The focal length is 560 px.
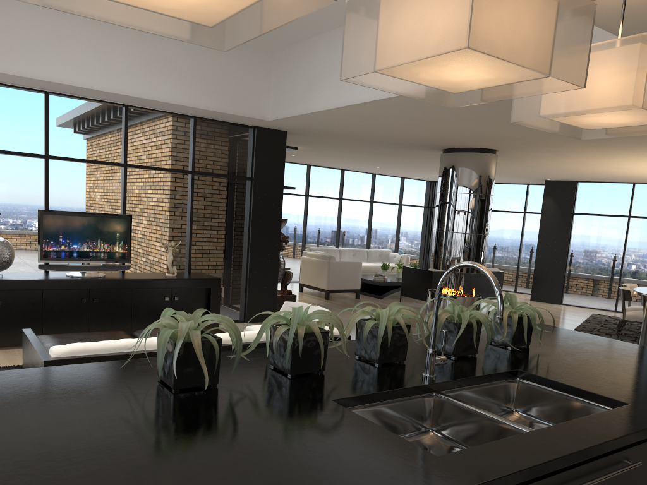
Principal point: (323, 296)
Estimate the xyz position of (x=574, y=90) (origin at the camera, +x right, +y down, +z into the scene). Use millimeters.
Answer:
(957, -783, 2126)

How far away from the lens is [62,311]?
235 inches

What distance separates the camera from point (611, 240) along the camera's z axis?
11.9m

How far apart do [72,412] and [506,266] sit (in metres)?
14.0

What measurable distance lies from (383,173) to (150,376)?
1286 cm

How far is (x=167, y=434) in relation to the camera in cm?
130

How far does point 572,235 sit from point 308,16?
8781 mm

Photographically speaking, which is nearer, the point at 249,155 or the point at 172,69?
the point at 172,69

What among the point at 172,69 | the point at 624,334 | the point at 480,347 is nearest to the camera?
the point at 480,347

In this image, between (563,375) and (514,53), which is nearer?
(514,53)

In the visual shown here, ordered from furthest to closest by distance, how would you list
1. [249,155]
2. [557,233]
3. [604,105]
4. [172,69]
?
[557,233], [249,155], [172,69], [604,105]

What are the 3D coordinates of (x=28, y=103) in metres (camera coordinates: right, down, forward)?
(-3.23, -2.11, 6.10)

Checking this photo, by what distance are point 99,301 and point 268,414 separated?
5267 millimetres

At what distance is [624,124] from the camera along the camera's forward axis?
2367mm

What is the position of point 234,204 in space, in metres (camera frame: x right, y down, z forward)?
(-1.22, -1.26, 7.69)

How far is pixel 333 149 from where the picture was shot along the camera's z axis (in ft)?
31.5

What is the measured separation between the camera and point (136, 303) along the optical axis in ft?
21.1

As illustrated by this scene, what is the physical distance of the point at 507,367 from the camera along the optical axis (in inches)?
84.6

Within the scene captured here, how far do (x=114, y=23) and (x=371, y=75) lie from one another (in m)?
0.85

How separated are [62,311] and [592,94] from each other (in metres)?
5.53

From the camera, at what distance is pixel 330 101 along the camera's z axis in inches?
236

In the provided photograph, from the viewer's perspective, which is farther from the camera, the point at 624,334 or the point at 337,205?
the point at 337,205

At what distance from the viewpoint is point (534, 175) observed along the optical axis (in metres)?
11.6
